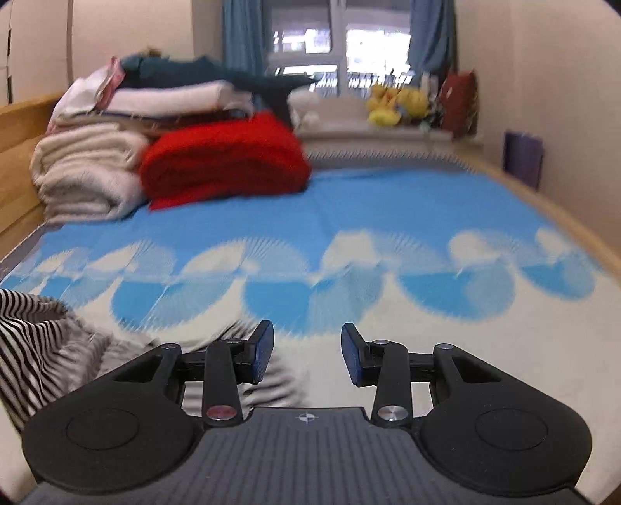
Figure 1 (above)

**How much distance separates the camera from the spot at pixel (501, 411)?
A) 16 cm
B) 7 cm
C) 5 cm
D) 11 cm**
C

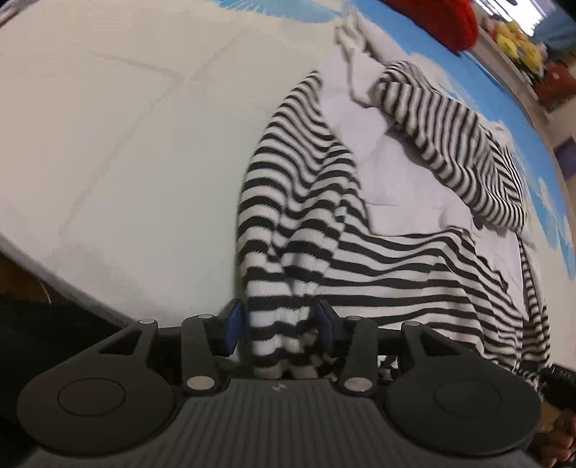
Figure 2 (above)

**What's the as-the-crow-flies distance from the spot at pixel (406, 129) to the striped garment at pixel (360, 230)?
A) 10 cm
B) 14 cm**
B

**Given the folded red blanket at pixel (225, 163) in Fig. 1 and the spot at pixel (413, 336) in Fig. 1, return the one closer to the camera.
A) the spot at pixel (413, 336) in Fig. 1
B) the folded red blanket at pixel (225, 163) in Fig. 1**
A

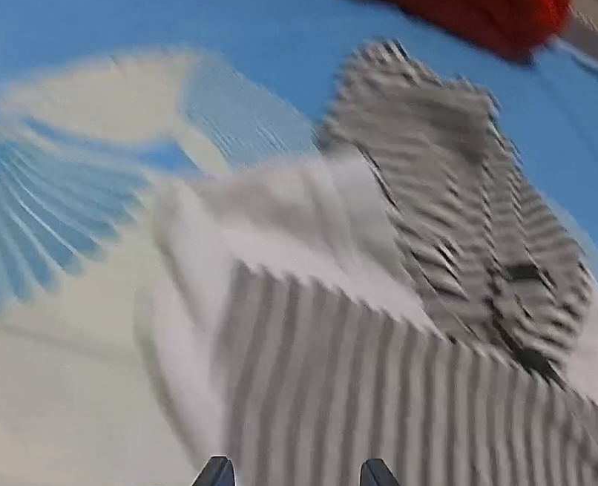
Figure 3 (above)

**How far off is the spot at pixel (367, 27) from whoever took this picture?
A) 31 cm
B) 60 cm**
B

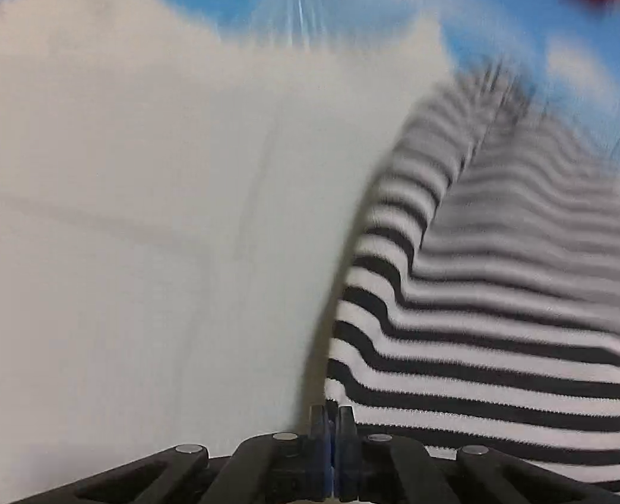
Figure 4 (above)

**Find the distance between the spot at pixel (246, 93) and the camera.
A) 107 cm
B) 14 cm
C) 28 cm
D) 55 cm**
C

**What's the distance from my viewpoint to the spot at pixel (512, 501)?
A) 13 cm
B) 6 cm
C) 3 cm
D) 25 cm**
B

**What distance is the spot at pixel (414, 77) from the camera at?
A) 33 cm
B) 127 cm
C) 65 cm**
A

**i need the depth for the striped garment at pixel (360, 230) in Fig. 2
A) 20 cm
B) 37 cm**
A

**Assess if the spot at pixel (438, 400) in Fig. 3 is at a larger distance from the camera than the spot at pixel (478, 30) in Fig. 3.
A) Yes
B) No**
B

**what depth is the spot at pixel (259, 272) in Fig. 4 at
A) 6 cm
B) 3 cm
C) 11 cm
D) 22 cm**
D

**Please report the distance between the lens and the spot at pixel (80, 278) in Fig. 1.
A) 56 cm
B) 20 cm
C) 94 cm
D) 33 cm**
A

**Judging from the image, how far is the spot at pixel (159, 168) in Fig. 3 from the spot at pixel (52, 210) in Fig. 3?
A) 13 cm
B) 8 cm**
B

